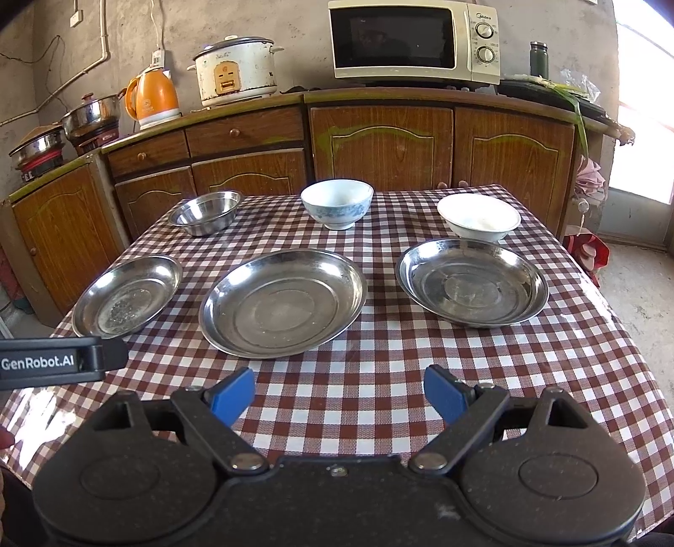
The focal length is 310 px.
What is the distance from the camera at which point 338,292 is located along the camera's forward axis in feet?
1.343

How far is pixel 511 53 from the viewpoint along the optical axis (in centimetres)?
81.5

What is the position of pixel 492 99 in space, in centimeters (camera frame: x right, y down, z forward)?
(38.6, -48.7, 60.4)

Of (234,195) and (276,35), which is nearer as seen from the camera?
(234,195)

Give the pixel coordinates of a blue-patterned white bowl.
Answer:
(337,203)

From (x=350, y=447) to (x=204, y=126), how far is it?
89.5 centimetres

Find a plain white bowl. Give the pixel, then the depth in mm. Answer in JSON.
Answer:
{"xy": [478, 216], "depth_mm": 520}

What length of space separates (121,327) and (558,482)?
1.653 ft

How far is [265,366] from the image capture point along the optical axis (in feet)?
1.073

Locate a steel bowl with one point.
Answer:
[207,212]

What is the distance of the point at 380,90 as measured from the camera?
0.645 meters

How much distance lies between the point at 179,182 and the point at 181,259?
1.650 ft

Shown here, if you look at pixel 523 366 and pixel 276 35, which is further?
pixel 276 35

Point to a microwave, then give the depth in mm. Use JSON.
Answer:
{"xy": [415, 40], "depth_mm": 602}

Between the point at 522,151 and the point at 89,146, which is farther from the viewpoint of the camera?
the point at 89,146

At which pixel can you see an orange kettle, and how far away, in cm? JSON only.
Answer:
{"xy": [152, 98], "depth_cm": 79.7}

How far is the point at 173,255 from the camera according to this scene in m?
0.540

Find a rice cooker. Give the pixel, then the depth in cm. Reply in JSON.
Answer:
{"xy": [236, 71], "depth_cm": 74.0}

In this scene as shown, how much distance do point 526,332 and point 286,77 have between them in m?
1.237

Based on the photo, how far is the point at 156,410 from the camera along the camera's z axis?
0.077 meters

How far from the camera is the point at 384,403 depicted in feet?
0.913

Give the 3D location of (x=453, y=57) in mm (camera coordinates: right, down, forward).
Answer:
(302, -626, 611)

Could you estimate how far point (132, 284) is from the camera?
0.463m
